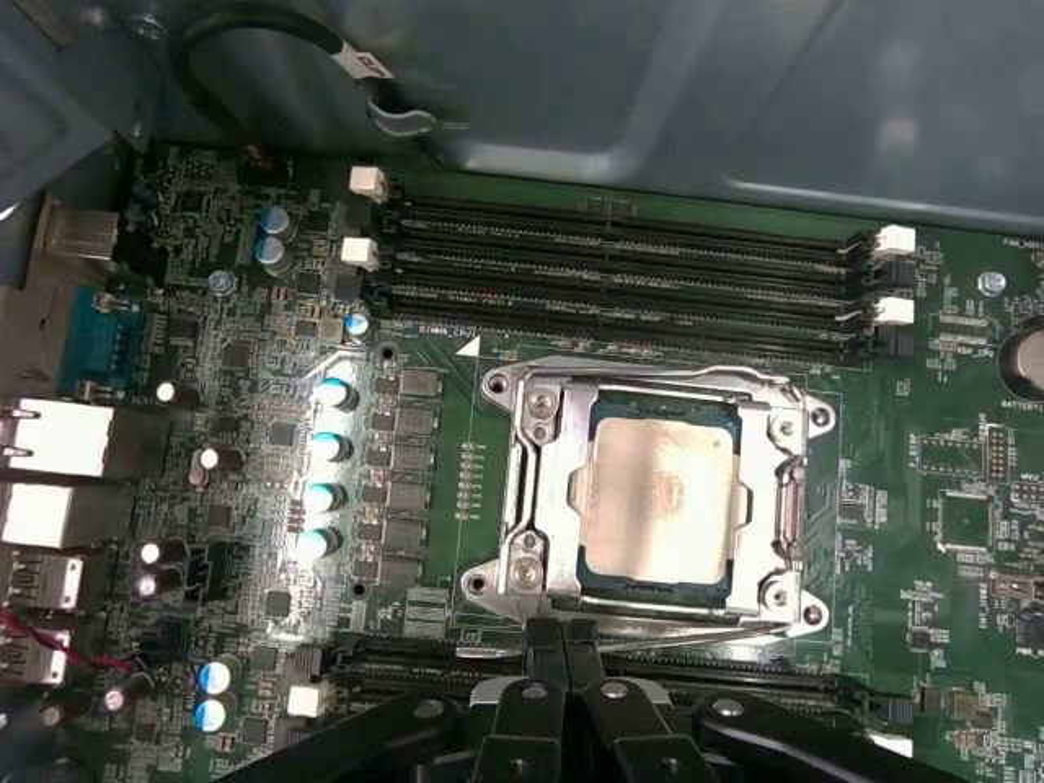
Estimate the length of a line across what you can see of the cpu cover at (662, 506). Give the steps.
Physical size ≈ 8.3 cm
Endpoints: (505, 498), (804, 515)
Size in pixels = sqrt((804 - 505)^2 + (515 - 498)^2) = 299 px
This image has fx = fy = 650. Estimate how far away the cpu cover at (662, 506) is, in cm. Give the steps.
Depth = focal length * physical size / size in pixels = 650 * 8.3 / 299 = 18.0 cm
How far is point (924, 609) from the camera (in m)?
0.183
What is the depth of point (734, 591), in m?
0.174
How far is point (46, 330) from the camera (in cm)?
16.2
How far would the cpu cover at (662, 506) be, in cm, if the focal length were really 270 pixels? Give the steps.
Depth = focal length * physical size / size in pixels = 270 * 8.3 / 299 = 7.5 cm
